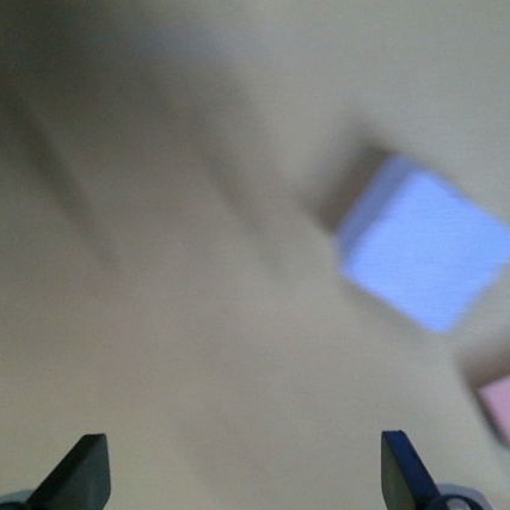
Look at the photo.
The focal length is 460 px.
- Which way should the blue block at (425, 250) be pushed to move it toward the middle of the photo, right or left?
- Left.
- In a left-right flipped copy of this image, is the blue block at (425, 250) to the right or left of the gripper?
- Left.
